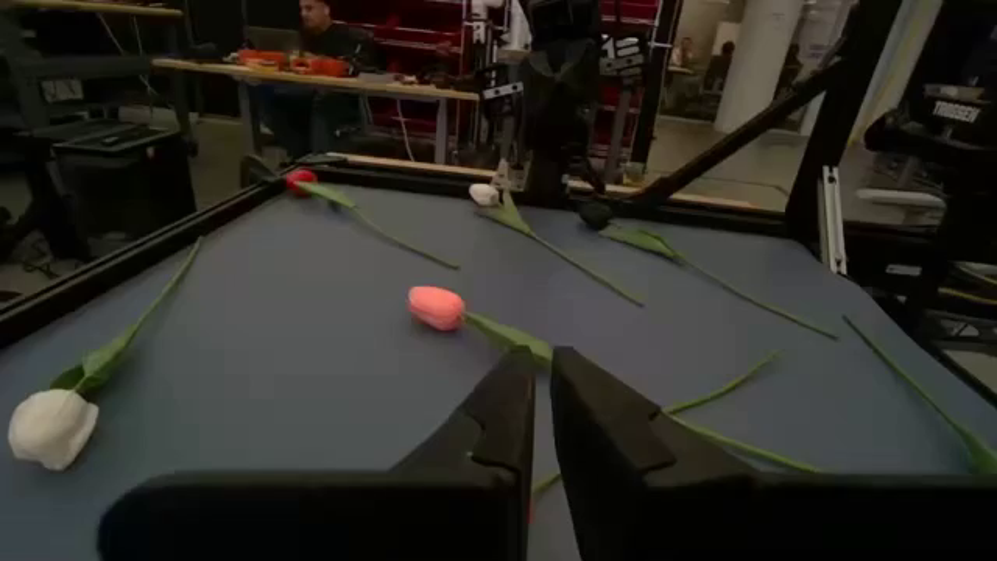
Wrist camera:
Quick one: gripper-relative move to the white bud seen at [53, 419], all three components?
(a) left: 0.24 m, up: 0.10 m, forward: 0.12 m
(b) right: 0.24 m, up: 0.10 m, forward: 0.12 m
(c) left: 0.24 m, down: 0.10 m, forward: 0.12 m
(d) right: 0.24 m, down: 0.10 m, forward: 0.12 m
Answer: c
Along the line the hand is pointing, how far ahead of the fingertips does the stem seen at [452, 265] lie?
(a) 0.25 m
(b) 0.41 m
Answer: b
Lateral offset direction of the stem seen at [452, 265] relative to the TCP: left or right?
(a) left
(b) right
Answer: a
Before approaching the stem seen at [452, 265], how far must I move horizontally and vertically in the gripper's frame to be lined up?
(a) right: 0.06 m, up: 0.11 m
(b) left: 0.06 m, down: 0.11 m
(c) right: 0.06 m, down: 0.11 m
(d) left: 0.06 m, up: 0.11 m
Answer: b
